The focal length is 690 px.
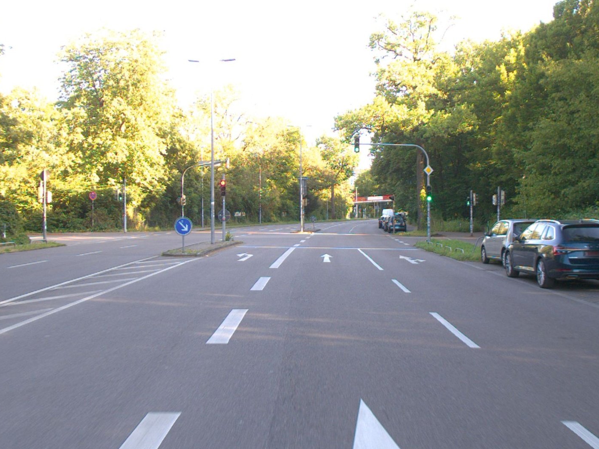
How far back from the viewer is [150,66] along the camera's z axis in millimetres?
52370

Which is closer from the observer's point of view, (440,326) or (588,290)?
(440,326)

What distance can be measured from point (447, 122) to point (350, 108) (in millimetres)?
10020

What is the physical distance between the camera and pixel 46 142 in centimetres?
4036

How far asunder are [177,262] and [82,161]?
34.2 m

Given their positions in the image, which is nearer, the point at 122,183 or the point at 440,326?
the point at 440,326

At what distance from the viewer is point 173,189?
66.6 meters

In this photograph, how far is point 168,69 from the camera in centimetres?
5567

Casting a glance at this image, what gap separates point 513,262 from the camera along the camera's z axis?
18.2 metres

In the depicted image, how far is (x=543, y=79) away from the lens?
33.0 meters

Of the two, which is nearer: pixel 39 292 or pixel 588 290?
pixel 39 292

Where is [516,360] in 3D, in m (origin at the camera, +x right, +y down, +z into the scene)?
(2.38, 1.42, 7.49)

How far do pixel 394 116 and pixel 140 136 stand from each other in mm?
20030

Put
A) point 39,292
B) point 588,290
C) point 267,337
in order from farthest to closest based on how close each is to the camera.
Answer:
point 588,290, point 39,292, point 267,337

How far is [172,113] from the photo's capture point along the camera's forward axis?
65.7 meters

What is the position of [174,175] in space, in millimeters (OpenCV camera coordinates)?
(-11749, -4393, 65129)

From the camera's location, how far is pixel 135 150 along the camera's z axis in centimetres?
5478

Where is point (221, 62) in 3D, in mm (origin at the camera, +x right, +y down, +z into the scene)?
(-3815, -7544, 33652)

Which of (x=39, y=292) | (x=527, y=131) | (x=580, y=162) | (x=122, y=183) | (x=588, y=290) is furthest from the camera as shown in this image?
(x=122, y=183)

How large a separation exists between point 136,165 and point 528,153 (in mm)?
32493

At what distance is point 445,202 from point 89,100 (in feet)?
114

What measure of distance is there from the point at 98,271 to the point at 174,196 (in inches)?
2024

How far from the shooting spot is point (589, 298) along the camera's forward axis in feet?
44.2
